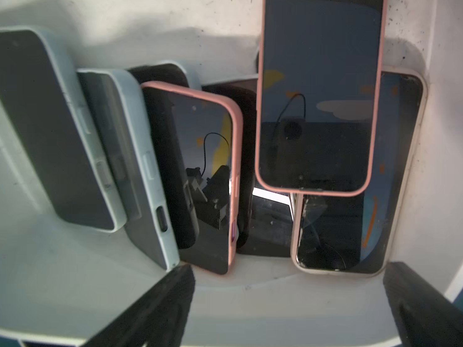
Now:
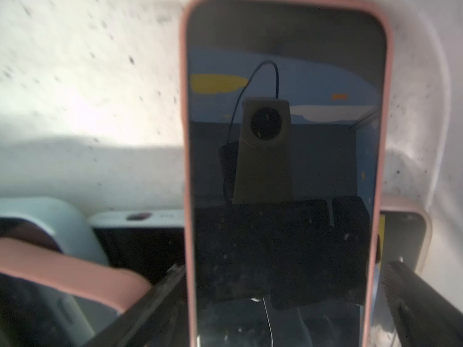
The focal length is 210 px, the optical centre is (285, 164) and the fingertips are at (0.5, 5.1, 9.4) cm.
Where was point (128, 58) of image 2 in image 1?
out of view
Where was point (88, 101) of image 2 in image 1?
[201, 3]
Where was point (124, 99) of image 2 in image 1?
[222, 1]
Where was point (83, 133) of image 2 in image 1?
[195, 25]
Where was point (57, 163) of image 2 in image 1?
[178, 47]
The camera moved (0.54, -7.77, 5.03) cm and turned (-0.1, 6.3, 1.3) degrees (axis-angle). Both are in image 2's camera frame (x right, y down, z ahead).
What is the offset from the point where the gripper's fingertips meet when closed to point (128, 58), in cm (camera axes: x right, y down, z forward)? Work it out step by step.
Match in image 1: out of view, so can't triangulate
Depth: about 8.1 cm
Right of the camera: about -6.1 cm
Down from the camera: about -3.8 cm
Offset = (right, down, depth) - fingertips = (-6.1, -3.8, 8.1) - (0.5, 5.1, 9.4) = (-6.6, -8.9, -1.3) cm
Between the fingers? no
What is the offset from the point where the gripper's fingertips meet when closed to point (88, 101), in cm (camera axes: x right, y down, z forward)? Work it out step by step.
Match in image 1: (201, 3)
Lens distortion: small, but non-square pixels can throw off triangulation
Depth: about 8.5 cm
Right of the camera: about -8.0 cm
Down from the camera: about -2.4 cm
Offset = (right, down, depth) - fingertips = (-8.0, -2.4, 8.5) - (0.5, 5.1, 9.4) = (-8.5, -7.5, -0.9) cm
Between the fingers? no
